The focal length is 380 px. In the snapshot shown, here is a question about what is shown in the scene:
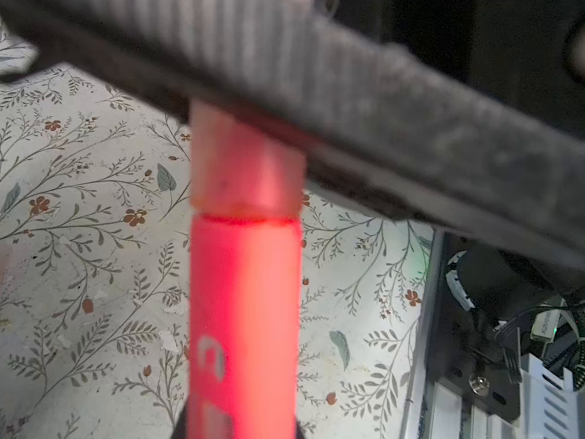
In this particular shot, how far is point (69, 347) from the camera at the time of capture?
23.9 centimetres

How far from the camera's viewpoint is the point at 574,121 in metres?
0.05

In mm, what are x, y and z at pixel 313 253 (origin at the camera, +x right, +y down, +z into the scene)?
(16, 28, 357)

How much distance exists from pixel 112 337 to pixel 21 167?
164 mm

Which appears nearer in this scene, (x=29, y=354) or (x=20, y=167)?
(x=29, y=354)

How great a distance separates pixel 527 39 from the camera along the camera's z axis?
54 mm

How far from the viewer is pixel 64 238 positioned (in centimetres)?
27.7

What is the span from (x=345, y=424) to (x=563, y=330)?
25.2 cm

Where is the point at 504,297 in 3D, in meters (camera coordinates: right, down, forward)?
(0.167, 0.057, 0.347)

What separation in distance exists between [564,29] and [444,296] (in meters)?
0.35

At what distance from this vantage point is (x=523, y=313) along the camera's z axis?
359mm

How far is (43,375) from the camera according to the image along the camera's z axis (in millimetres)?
225

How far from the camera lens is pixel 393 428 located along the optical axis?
29.5cm

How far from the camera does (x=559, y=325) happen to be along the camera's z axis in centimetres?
41.2

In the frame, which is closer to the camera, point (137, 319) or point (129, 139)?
point (137, 319)

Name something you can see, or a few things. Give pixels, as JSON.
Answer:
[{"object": "pale pen cap", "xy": [245, 169]}]

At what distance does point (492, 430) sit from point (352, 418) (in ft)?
0.36

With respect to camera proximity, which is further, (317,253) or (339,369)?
(317,253)
